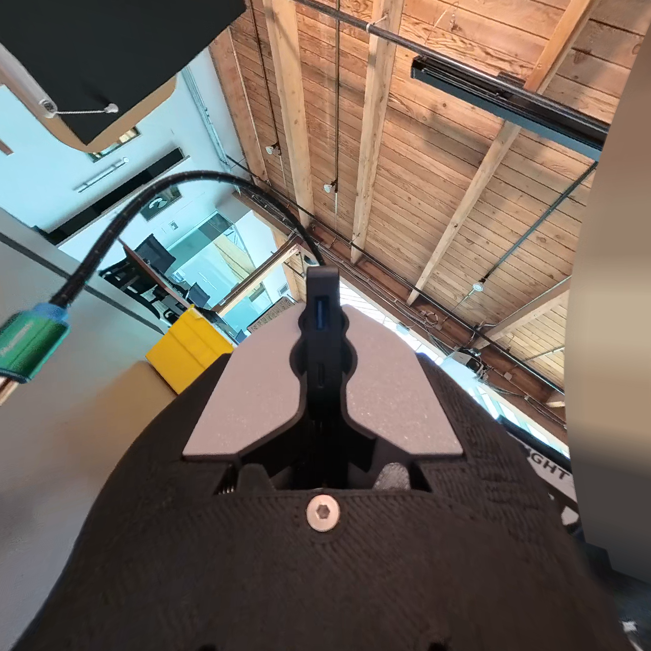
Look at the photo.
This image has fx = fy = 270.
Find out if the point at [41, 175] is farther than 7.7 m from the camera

no

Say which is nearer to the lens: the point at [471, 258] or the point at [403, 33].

point at [403, 33]

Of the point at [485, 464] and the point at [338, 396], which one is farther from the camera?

point at [338, 396]

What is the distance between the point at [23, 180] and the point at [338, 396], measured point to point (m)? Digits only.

5.27

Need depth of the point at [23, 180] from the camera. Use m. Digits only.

3.37

